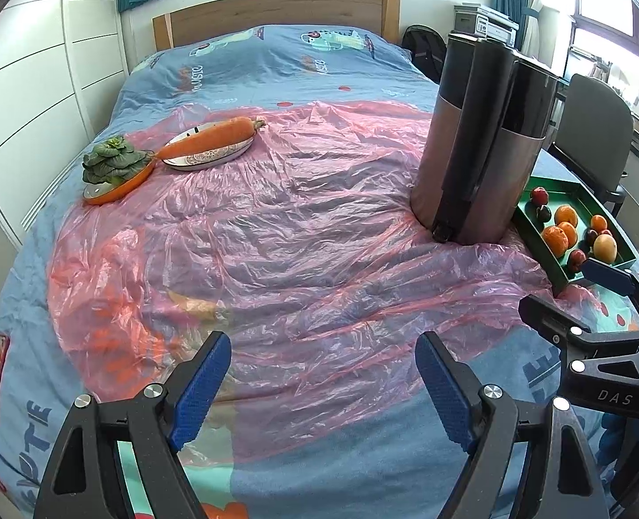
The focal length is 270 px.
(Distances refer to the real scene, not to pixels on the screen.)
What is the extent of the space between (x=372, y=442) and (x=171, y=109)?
1.038 m

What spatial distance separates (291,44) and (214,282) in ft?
3.879

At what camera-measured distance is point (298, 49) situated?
933mm

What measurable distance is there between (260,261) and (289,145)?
248mm

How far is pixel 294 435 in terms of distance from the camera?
0.169 meters

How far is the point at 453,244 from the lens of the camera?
0.290 m

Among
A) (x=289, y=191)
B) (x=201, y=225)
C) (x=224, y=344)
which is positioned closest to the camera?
(x=224, y=344)

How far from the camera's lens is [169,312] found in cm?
23.8

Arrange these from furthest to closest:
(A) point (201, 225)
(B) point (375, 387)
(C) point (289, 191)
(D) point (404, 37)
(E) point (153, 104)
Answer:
(D) point (404, 37), (E) point (153, 104), (C) point (289, 191), (A) point (201, 225), (B) point (375, 387)

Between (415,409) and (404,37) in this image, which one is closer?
(415,409)

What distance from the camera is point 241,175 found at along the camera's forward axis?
0.384 m

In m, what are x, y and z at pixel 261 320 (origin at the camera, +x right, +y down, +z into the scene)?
(-0.052, 0.054, 0.236)

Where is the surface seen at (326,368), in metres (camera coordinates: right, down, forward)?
(0.006, 0.087, 0.204)

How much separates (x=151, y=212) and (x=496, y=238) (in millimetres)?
466

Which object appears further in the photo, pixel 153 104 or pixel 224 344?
pixel 153 104

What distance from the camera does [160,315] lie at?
0.235 meters

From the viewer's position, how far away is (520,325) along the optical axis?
0.697 ft

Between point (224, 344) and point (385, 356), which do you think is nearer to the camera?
point (224, 344)

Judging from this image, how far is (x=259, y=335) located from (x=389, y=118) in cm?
54.0

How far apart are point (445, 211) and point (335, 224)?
128 millimetres

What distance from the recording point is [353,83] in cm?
82.9

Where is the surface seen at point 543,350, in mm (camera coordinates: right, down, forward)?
(228, 92, 197)

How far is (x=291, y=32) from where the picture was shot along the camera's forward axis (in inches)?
37.61
